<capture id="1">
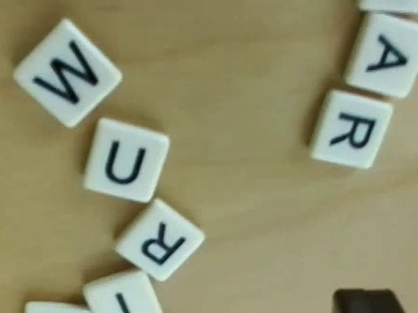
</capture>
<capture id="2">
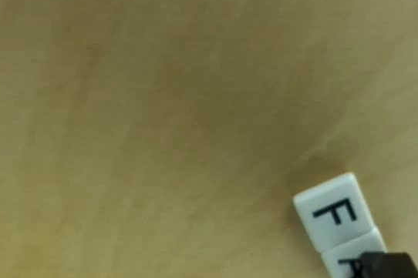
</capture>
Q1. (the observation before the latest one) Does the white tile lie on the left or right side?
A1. Left

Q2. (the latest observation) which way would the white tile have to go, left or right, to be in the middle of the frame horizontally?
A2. Left

